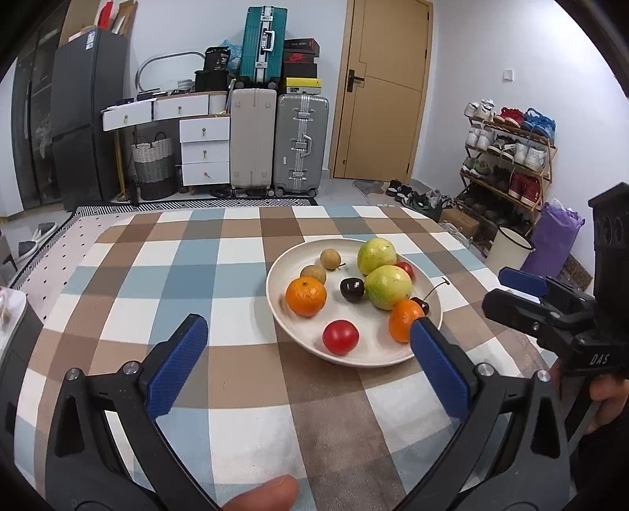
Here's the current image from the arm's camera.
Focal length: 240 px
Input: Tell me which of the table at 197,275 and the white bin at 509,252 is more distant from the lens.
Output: The white bin.
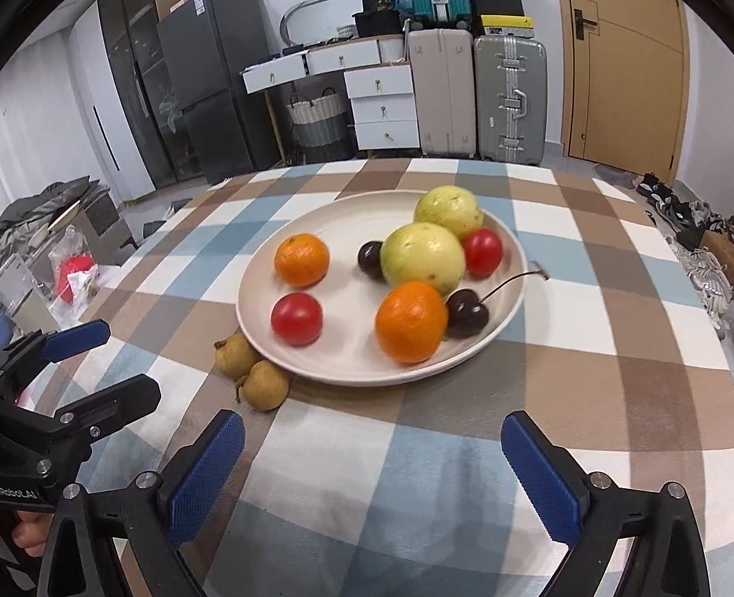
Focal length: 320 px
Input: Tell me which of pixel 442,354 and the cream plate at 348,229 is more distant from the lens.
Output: The cream plate at 348,229.
